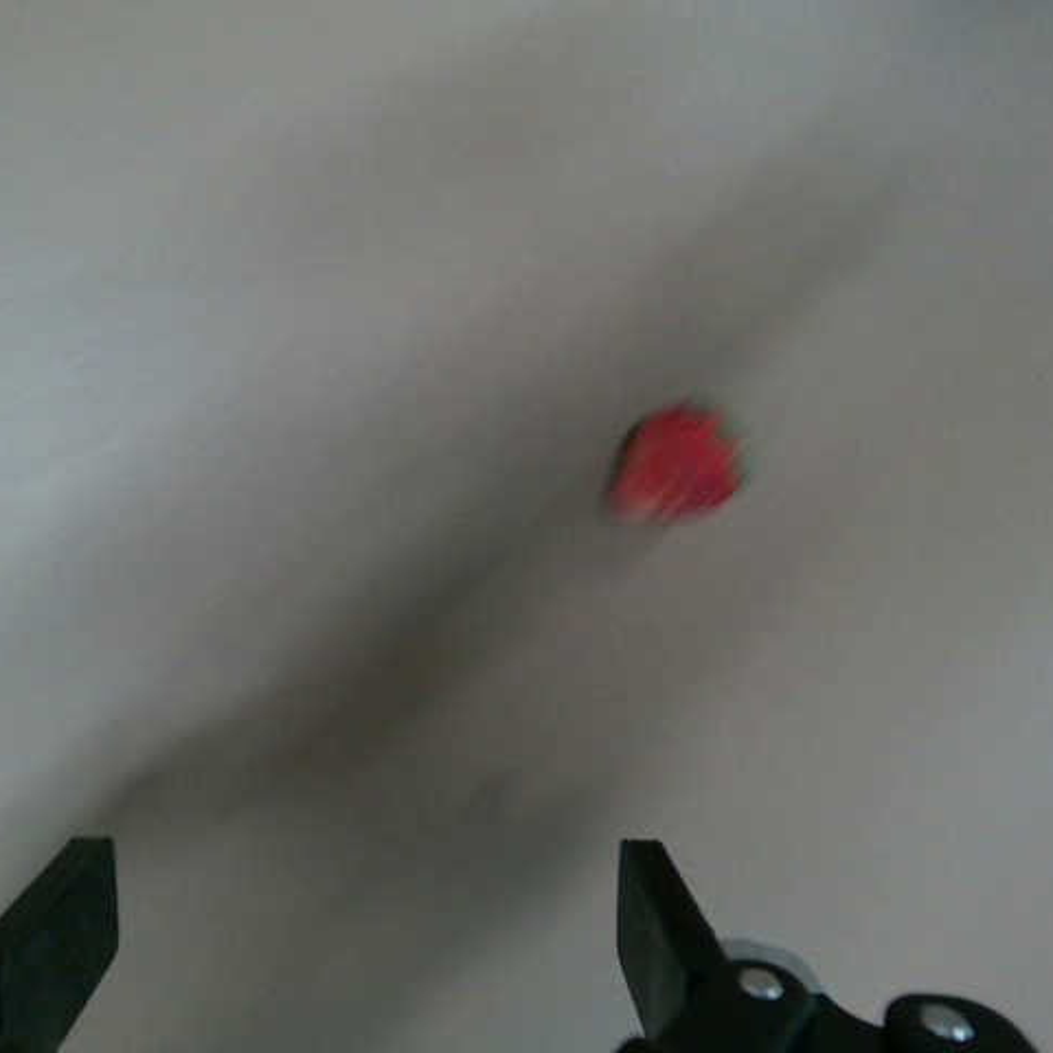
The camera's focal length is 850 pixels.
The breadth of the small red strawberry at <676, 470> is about 4 cm.
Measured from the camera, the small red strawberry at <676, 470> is 23 cm away.
